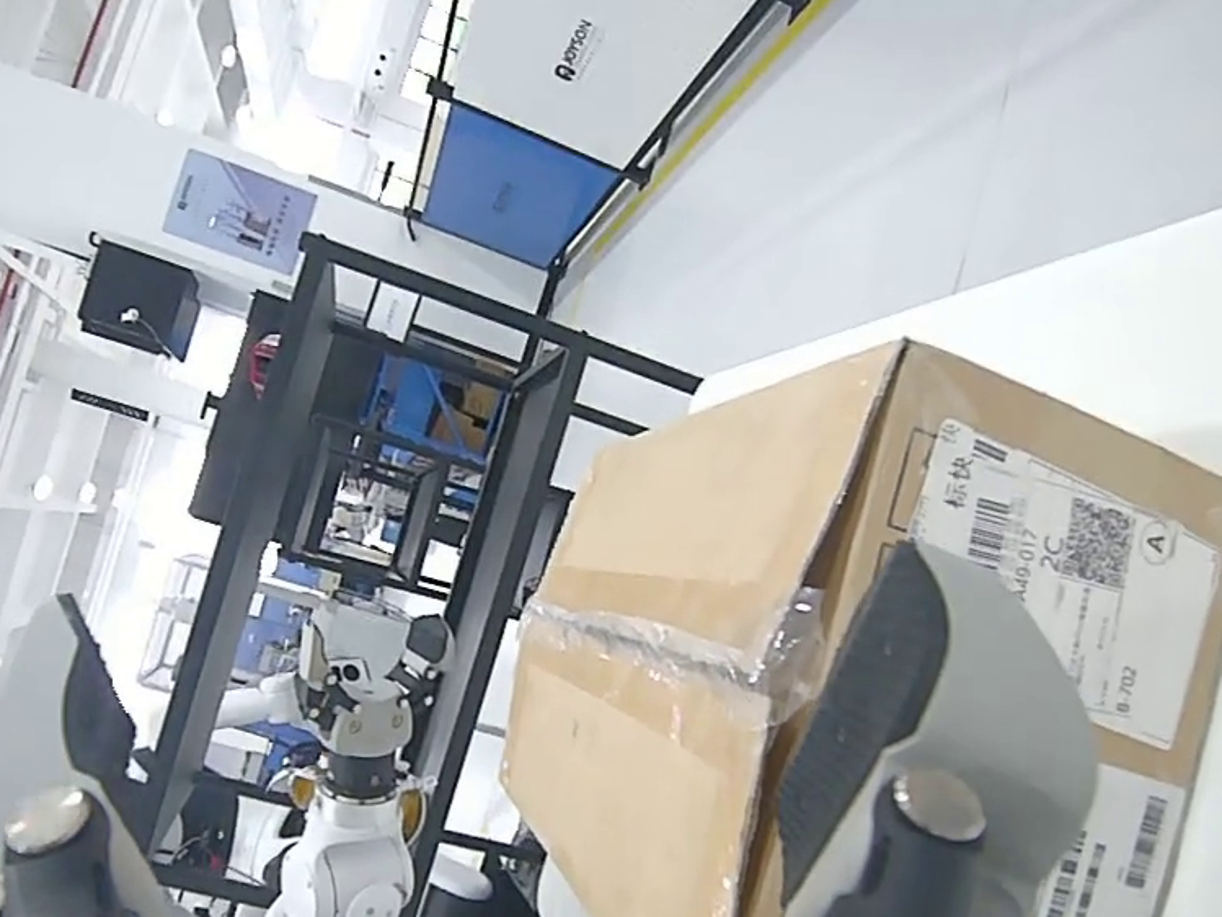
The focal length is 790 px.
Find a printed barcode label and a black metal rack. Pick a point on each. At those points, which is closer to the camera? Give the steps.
Printed barcode label: pixel (1157, 806), depth ≈ 27.0 cm
Black metal rack: pixel (511, 514), depth ≈ 105.8 cm
Comparison: 27.0 < 105.8
Closer to the camera: printed barcode label
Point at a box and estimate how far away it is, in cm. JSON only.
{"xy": [721, 544], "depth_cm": 31.2}
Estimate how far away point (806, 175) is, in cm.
211.2
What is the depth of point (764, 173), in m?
2.390
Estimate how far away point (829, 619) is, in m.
0.250
